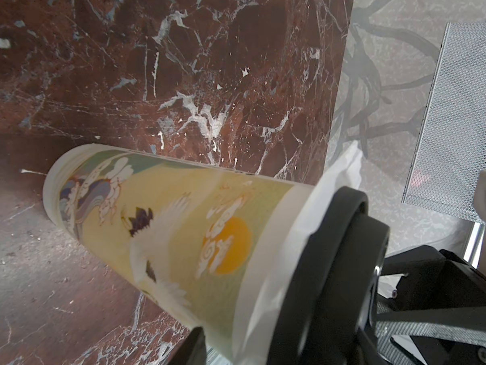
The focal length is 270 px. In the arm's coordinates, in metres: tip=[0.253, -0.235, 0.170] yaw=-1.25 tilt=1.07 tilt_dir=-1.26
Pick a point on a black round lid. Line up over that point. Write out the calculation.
Black round lid: pixel (327, 280)
Going straight down, the gripper lands at: (95, 246)
Offset right in the picture ≈ 0.008 m
Offset up in the picture ≈ 0.027 m (measured in the arm's xy plane; from this camera angle, the point appears below the landing spot)
Picture right, in the arm's axes = (cos(yaw), sin(yaw)) = (cos(-1.25), sin(-1.25)) = (0.315, -0.949)
Picture up, in the arm's axes = (-sin(yaw), cos(yaw)) = (0.949, 0.315)
Move = offset right × picture right + offset up × picture up = 0.008 × (0.315, -0.949) + 0.027 × (0.949, 0.315) = (0.028, 0.001) m
Goal = tip + move = (0.253, -0.235) + (0.028, 0.001) = (0.281, -0.234) m
Length of the move = √(0.028² + 0.001²) = 0.028 m
Lined up already (within 0.02 m)? 0.028 ≥ 0.02, so no
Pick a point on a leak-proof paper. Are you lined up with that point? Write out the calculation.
Leak-proof paper: pixel (340, 171)
Going straight down, the gripper lands at: (95, 246)
Offset right in the picture ≈ 0.044 m
Offset up in the picture ≈ 0.044 m
Picture right, in the arm's axes = (cos(yaw), sin(yaw)) = (cos(-1.25), sin(-1.25)) = (0.315, -0.949)
Picture up, in the arm's axes = (-sin(yaw), cos(yaw)) = (0.949, 0.315)
Move = offset right × picture right + offset up × picture up = 0.044 × (0.315, -0.949) + 0.044 × (0.949, 0.315) = (0.056, -0.028) m
Goal = tip + move = (0.253, -0.235) + (0.056, -0.028) = (0.309, -0.263) m
Length of the move = √(0.056² + (-0.028)²) = 0.063 m
Lined up (within 0.02 m)? 0.063 ≥ 0.02, so no
